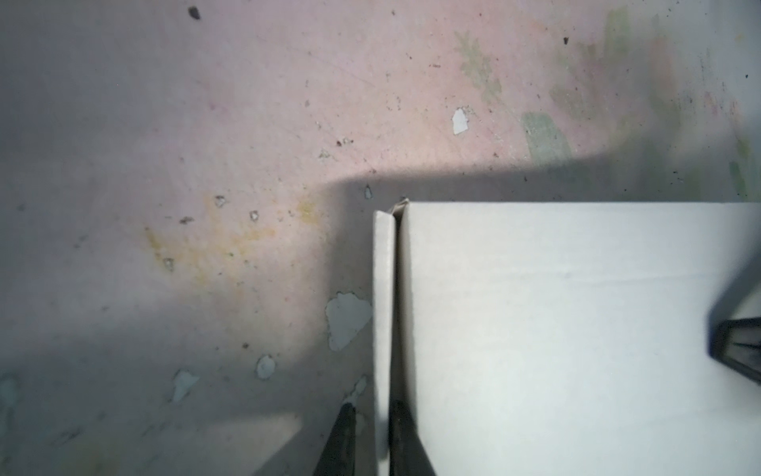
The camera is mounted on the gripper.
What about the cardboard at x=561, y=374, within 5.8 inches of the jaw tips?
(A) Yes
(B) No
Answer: (A) Yes
